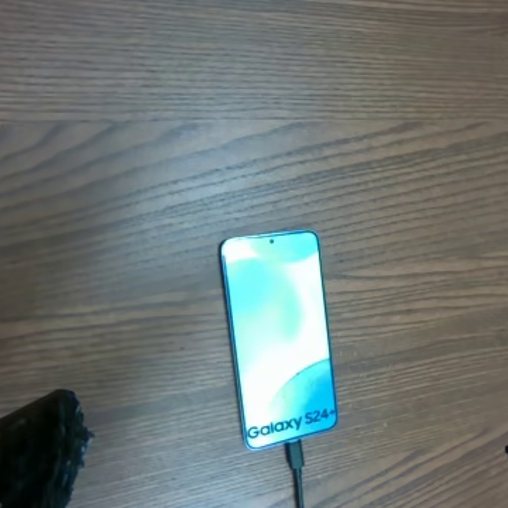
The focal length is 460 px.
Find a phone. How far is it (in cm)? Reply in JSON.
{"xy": [277, 339], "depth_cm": 34.1}
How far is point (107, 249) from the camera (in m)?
0.306
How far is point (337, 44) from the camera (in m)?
0.362
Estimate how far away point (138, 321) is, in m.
0.314
